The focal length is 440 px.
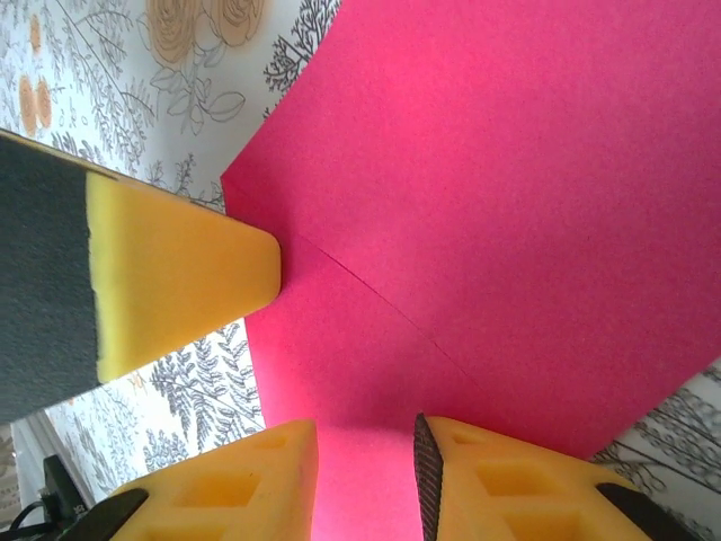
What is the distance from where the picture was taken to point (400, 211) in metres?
0.092

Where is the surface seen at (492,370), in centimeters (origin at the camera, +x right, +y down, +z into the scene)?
(2.4, 1.9, 8.3)

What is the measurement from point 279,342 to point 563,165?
0.085 metres

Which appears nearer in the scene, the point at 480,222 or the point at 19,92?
the point at 480,222

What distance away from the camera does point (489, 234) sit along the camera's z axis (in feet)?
0.264

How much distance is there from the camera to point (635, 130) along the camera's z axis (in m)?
0.064

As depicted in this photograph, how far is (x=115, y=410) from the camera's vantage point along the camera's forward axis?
25.8 cm

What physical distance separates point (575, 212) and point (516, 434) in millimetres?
42

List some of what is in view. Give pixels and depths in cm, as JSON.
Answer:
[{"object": "sheet", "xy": [507, 192], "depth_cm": 7.7}]

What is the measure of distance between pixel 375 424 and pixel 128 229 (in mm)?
69

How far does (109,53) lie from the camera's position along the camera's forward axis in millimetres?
190

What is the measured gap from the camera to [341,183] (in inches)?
3.95

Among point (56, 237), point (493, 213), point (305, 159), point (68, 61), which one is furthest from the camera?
point (68, 61)

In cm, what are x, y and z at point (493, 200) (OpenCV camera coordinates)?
(2.3, -1.3, 7.9)

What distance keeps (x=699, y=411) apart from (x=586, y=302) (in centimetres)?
2.2

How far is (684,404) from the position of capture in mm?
66

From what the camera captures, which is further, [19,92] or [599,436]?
[19,92]

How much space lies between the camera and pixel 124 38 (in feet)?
0.586
